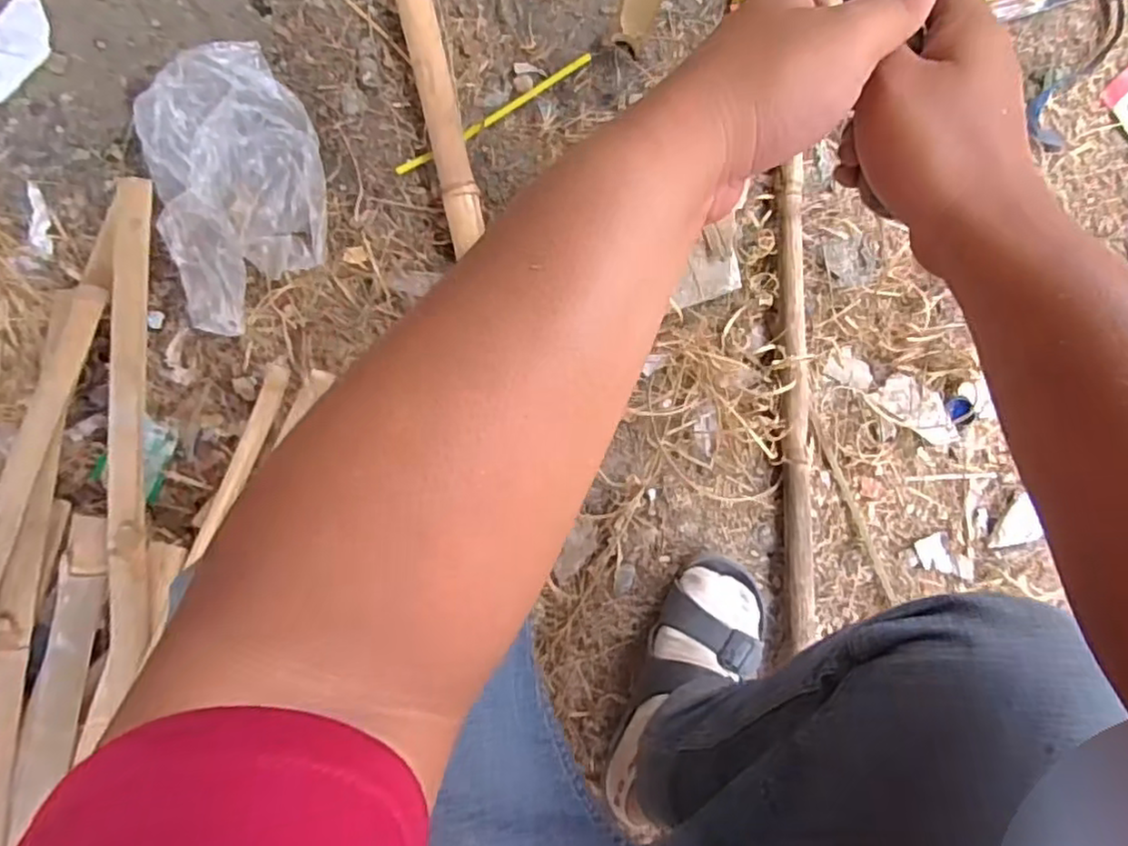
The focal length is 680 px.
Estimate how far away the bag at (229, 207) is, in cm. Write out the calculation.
Edges: (176, 55), (242, 334)
Real span ~ 27.6 cm
Apparent span = sqrt((242 - 176)**2 + (334 - 55)**2) = 287 px
Depth = focal length * real span / apparent span = 680 * 27.6 / 287 = 65.4 cm
